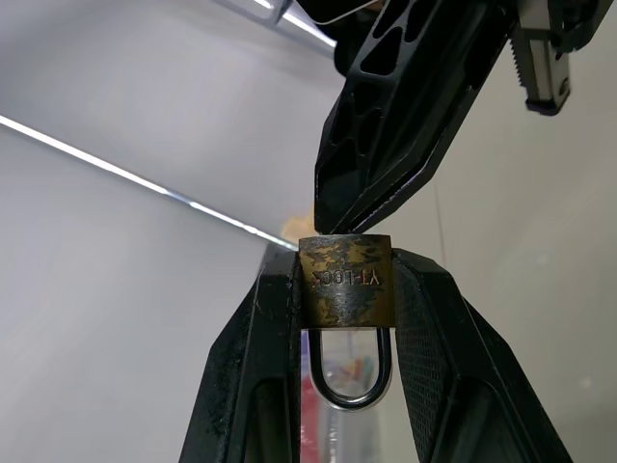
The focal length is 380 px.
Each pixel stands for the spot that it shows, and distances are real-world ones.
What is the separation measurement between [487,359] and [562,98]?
98mm

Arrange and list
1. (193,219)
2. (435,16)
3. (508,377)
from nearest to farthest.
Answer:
1. (508,377)
2. (435,16)
3. (193,219)

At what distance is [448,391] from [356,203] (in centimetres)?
5.2

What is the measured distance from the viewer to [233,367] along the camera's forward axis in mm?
62

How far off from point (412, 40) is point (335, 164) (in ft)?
0.114

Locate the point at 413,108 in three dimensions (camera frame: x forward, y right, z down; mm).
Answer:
(91, 25, -30)

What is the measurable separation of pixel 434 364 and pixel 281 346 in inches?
1.01

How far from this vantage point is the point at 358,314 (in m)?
0.091

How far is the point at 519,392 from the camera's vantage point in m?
0.057

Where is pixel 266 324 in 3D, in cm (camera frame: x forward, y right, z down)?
(6.7, -0.8, 1.6)

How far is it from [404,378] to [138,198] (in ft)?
3.148

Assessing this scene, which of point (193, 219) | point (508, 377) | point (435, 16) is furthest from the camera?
point (193, 219)

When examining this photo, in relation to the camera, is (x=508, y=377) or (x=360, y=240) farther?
(x=360, y=240)

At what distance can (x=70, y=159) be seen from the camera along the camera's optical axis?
91.4 cm

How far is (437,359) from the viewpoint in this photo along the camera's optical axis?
63 mm

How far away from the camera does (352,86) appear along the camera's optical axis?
9.8cm

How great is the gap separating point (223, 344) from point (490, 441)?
4.5cm

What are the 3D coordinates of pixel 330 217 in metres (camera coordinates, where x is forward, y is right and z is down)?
(0.103, 0.006, -0.004)

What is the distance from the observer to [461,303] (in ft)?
0.229

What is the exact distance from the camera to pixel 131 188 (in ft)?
3.077

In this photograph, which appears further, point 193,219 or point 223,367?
point 193,219

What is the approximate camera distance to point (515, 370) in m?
0.060
